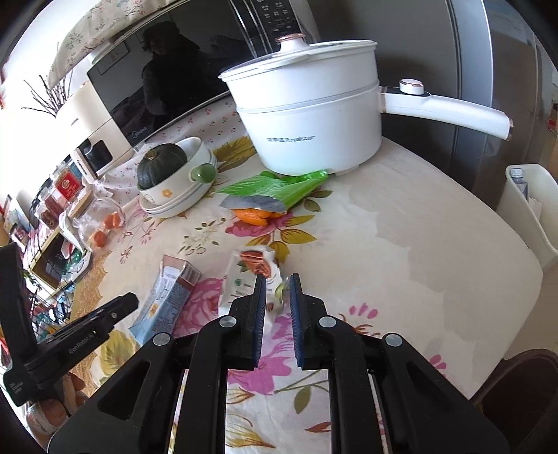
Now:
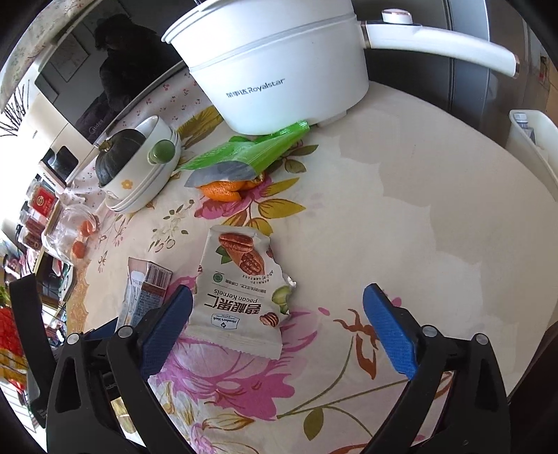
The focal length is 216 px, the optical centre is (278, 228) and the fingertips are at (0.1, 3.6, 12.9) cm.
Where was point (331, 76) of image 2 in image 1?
[351, 137]
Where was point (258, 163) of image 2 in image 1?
[287, 201]
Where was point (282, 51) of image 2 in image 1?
[316, 114]
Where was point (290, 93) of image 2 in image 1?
[317, 147]
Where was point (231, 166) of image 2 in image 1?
[264, 199]
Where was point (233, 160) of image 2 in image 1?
[267, 195]
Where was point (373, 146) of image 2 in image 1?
[375, 197]
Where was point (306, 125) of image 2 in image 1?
[326, 174]
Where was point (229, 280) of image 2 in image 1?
[246, 284]
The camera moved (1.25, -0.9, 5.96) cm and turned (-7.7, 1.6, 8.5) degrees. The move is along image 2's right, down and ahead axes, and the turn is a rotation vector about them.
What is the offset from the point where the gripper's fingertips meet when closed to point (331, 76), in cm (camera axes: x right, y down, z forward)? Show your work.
In image 1: (351, 137)
Lens distortion: too large to triangulate
Depth: about 17.2 cm
Right of the camera: about 5.3 cm
Down from the camera: about -15.2 cm
From the fingertips = (right, down, depth) - fingertips = (5.3, -15.2, 17.2) - (0.1, 3.6, 12.9) = (5.2, -18.8, 4.3) cm
Between the fingers? no
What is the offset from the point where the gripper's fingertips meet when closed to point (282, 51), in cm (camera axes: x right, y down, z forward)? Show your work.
In image 1: (316, 114)
Lens distortion: too large to triangulate
Depth: about 14.2 cm
Right of the camera: about 0.3 cm
Down from the camera: about -15.5 cm
From the fingertips = (right, down, depth) - fingertips = (0.3, -15.5, 14.2) - (0.1, 3.6, 12.9) = (0.2, -19.1, 1.3) cm
Between the fingers? no
